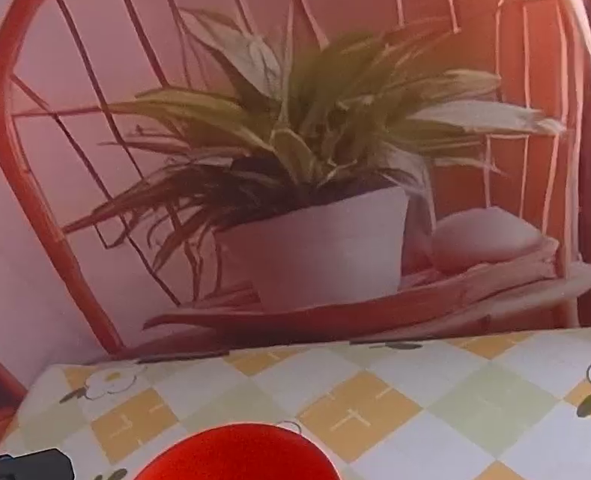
the point at x=392, y=114 z distance from camera: 0.362 m
farther one between the point at x=383, y=52 and the point at x=94, y=274: the point at x=94, y=274
distance from camera to the point at x=581, y=340: 0.322 m
the point at x=140, y=222 distance to camera: 0.405 m
farthest of the point at x=93, y=442 and the point at x=53, y=7: the point at x=93, y=442
real distance the point at x=53, y=7 to the point at x=581, y=340: 0.386 m
